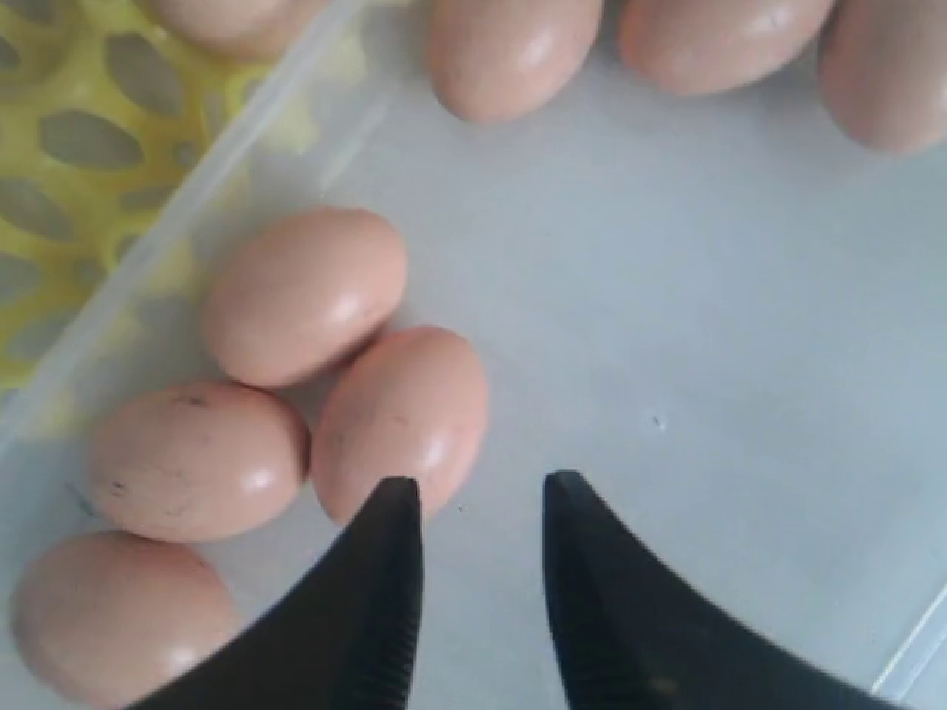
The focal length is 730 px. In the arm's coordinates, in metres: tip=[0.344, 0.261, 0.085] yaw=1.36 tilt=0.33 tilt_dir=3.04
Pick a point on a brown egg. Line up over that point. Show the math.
Brown egg: pixel (400, 423)
Spot straight below the gripper: (480, 451)
Offset right in the picture ~ -0.020 m
Offset up in the picture ~ 0.008 m
Picture right, in the arm's axes = (cos(yaw), sin(yaw)) = (cos(1.36), sin(1.36)) = (0.209, 0.978)
Picture up, in the arm's axes = (-sin(yaw), cos(yaw)) = (-0.978, 0.209)
Move = offset right * picture right + offset up * picture up = -0.020 * (0.209, 0.978) + 0.008 * (-0.978, 0.209) = (-0.012, -0.018) m
Target = tip + move = (0.344, 0.261) + (-0.012, -0.018) = (0.332, 0.243) m
Distance to move = sqrt((-0.012)**2 + (-0.018)**2) = 0.022 m
Lined up before the move (within 0.02 m)? 0.022 >= 0.02, so no
